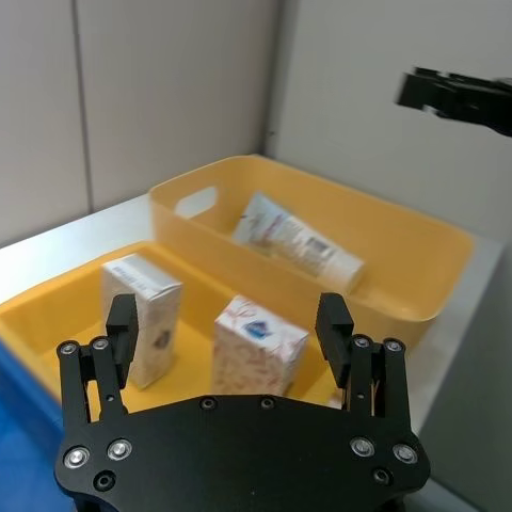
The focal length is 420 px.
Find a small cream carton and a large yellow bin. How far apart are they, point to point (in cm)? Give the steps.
Small cream carton: pixel (130, 274), depth ≈ 32.9 cm
Large yellow bin: pixel (414, 255), depth ≈ 47.0 cm
Difference across the image ≈ 29.1 cm
Depth difference = 47.0 - 32.9 = 14.1 cm
Distance = sqrt(difference across the image^2 + depth difference^2) = sqrt(29.1^2 + 14.1^2) = 32.3 cm
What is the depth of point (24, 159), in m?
0.480
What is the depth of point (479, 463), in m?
0.847
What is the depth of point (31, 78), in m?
0.438
